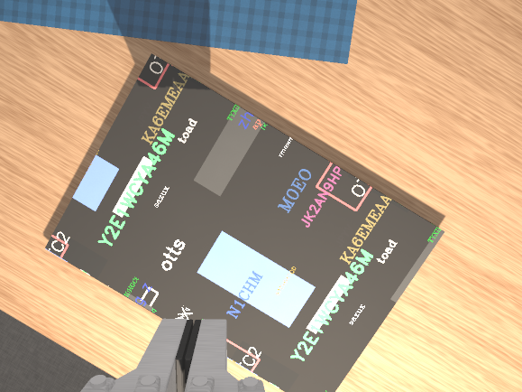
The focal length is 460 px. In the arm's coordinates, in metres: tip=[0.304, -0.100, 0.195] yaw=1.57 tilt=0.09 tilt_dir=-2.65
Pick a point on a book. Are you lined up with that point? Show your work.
Book: pixel (241, 232)
Spot straight below the gripper: (227, 256)
Gap right in the image ~ 0.008 m
Gap up in the image ~ 0.016 m
Image right, in the arm's axes = (cos(yaw), sin(yaw)) = (cos(1.57), sin(1.57)) = (0.001, 1.000)
Image up, in the arm's axes = (-sin(yaw), cos(yaw)) = (-1.000, 0.001)
Move = gap right * image right + gap up * image up = 0.008 * (0.001, 1.000) + 0.016 * (-1.000, 0.001) = (-0.016, 0.008) m
New position = tip + move = (0.304, -0.100) + (-0.016, 0.008) = (0.288, -0.092) m
Distance to move = sqrt((-0.016)**2 + 0.008**2) = 0.018 m
Lined up (within 0.02 m)? 0.018 < 0.02, so yes
